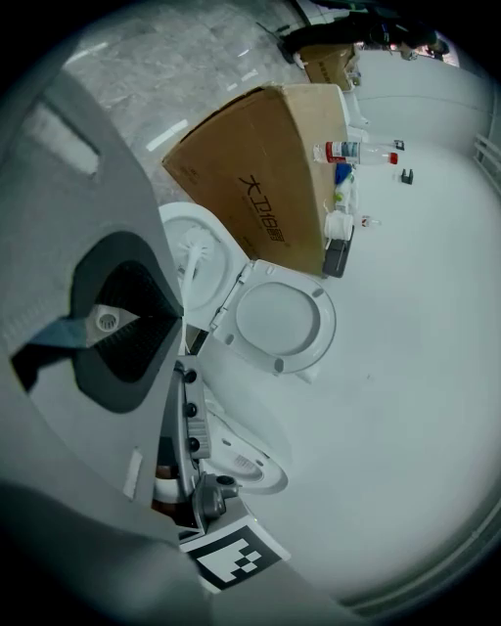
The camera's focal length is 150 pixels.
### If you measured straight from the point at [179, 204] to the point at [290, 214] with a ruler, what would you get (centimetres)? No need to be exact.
38 cm

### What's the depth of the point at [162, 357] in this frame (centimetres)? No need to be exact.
7 cm

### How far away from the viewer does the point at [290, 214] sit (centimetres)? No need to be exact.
48 cm

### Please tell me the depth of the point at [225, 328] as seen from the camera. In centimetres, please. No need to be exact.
54 cm

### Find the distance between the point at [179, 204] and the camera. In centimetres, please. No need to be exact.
32 cm

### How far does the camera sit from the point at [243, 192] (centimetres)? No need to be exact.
48 cm

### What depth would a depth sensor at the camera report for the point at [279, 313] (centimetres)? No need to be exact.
50 cm

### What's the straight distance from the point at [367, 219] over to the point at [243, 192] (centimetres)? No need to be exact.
71 cm

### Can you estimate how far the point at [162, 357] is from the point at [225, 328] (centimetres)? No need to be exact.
47 cm

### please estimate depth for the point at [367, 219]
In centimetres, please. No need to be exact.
62 cm

